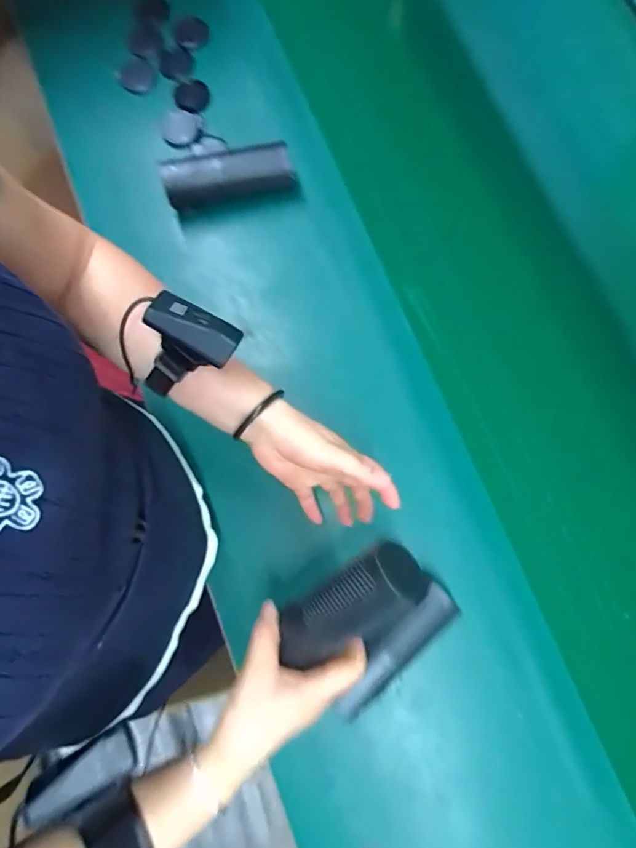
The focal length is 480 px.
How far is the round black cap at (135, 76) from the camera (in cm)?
68.7
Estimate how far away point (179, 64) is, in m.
0.678
